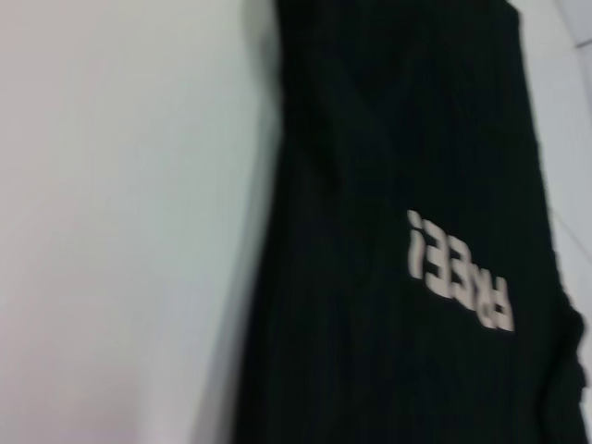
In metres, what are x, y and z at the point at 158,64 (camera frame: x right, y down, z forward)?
(-0.055, -0.068, 0.240)

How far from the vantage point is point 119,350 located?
0.631 feet

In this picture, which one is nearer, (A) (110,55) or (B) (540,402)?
(A) (110,55)

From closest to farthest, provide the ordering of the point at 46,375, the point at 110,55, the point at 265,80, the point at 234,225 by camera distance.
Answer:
the point at 46,375, the point at 110,55, the point at 234,225, the point at 265,80

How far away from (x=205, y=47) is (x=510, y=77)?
0.524 metres

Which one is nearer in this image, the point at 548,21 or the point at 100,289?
the point at 100,289

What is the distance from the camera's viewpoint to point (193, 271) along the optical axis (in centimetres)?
22.7

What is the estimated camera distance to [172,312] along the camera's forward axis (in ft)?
0.701

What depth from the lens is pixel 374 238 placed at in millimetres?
334

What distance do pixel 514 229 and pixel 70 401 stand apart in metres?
0.490

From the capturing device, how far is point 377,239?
0.338 m

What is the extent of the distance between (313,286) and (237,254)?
44mm

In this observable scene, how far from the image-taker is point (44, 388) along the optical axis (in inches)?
6.68

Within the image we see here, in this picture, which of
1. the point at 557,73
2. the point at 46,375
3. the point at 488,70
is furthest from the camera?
the point at 557,73

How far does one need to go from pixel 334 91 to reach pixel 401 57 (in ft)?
0.534

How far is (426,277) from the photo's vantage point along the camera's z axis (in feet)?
1.266

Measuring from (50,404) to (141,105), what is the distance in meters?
0.117

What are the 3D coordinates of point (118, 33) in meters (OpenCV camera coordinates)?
(-0.068, -0.077, 0.227)

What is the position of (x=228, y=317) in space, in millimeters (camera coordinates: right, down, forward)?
(-25, 39, 236)

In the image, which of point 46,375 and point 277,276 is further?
point 277,276

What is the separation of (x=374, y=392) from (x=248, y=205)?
0.389 feet

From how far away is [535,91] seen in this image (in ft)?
2.609

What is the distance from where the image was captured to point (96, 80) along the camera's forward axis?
0.212 metres
